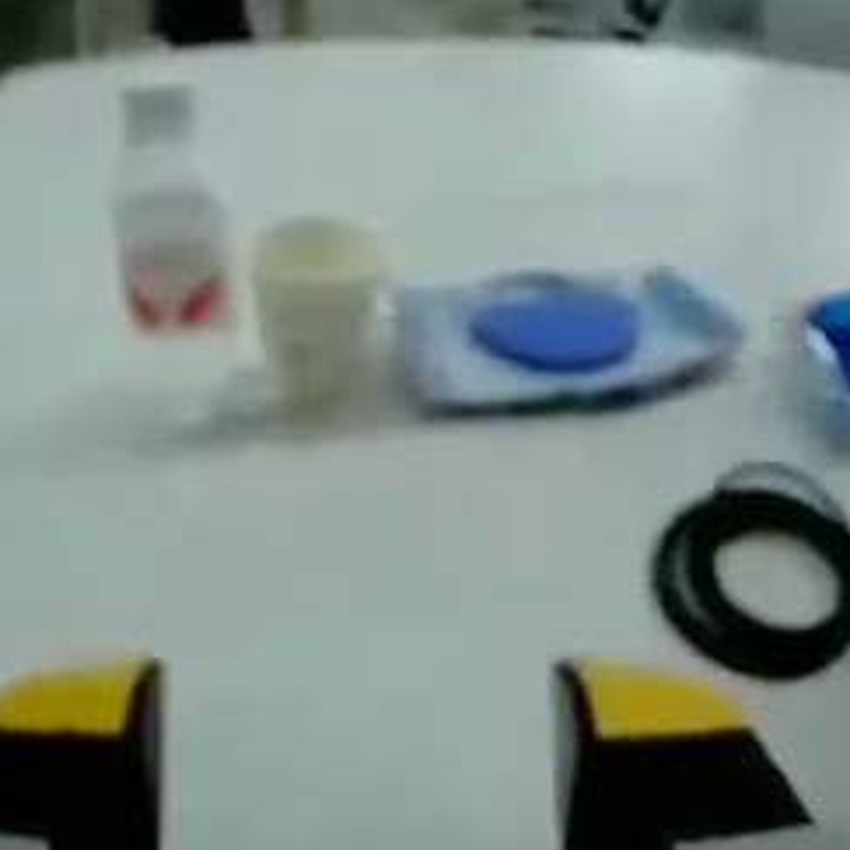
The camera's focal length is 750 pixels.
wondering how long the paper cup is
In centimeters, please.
9.9 centimetres
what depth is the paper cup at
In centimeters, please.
36.0 centimetres
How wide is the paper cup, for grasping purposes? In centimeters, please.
5.8 centimetres
